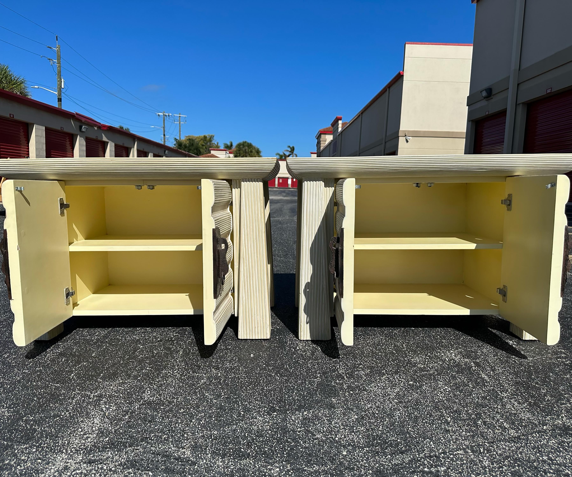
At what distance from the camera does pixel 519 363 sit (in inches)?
83.7

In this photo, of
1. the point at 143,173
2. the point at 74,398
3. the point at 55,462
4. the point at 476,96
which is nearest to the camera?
the point at 55,462

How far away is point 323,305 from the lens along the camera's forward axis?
97.2 inches

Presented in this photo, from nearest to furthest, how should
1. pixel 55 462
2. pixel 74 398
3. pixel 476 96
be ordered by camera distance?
1. pixel 55 462
2. pixel 74 398
3. pixel 476 96

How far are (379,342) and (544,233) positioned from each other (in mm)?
1223

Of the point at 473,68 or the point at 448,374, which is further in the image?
the point at 473,68

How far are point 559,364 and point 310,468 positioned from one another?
5.77 ft

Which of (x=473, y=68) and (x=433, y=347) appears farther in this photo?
(x=473, y=68)

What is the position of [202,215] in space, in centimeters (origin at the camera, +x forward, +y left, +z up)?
(203, 49, 14)

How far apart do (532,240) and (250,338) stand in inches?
77.1

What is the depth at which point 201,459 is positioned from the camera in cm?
137

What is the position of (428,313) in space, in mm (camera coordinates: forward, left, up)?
(2348, -976, -513)

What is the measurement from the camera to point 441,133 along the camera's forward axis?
12.9 meters

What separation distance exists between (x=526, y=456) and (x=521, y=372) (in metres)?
0.77

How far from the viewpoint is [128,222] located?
305cm

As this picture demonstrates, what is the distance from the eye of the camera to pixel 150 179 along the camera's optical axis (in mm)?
2297

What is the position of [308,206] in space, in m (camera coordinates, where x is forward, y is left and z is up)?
(2.41, -0.16, 0.22)

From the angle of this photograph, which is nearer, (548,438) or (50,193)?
(548,438)

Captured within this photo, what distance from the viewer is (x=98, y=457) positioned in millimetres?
1377

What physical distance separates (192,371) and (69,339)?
1092mm

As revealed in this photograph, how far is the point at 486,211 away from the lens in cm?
274

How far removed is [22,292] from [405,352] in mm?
2336

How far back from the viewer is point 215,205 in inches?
82.6
